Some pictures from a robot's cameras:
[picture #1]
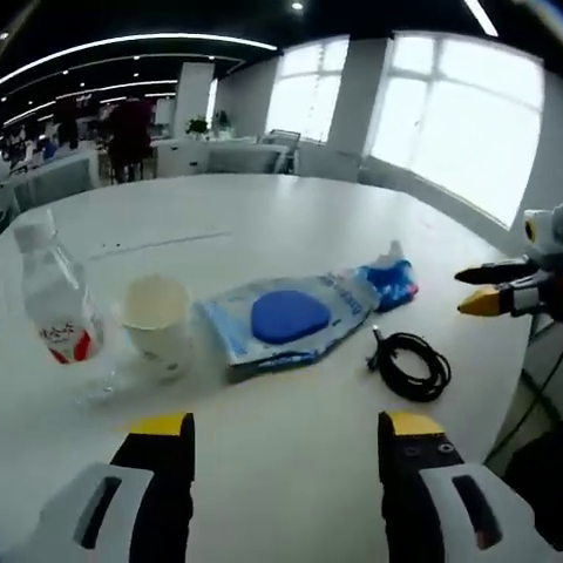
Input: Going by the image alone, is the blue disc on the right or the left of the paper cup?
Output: right
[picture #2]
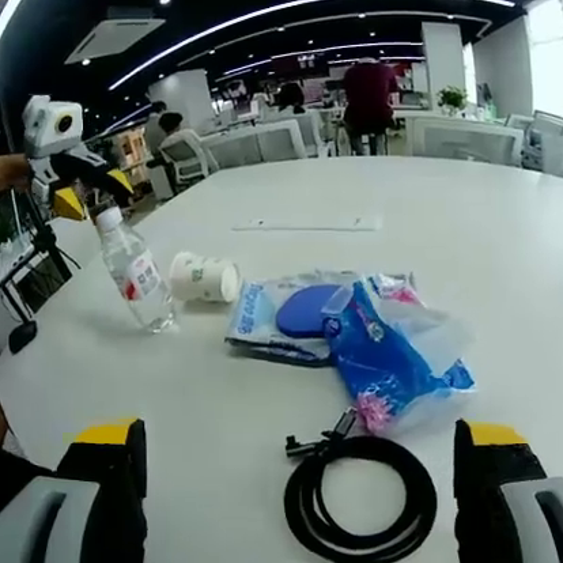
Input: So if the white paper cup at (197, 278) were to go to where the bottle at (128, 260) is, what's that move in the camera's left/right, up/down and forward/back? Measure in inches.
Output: left 2.9 inches, up 0.8 inches, back 2.4 inches
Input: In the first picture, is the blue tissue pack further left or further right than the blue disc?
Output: right
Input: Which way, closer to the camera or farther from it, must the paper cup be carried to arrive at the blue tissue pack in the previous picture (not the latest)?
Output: farther
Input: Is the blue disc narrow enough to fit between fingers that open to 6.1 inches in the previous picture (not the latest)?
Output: yes
